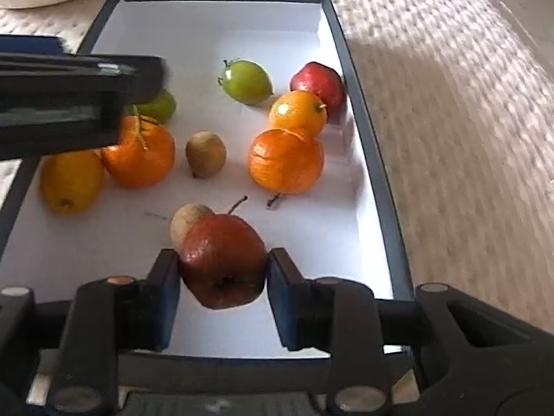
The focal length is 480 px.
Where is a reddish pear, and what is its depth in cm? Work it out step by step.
Location: (223, 260)
Edges: (212, 212), (234, 307)
Apparent size = sqrt((234 - 212)**2 + (307 - 212)**2) = 98 px
Physical size ~ 2.7 cm
Depth = focal length * physical size / apparent size = 480 * 2.7 / 98 = 13.2 cm
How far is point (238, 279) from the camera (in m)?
0.121
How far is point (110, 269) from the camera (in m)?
0.223
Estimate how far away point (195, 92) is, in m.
0.327
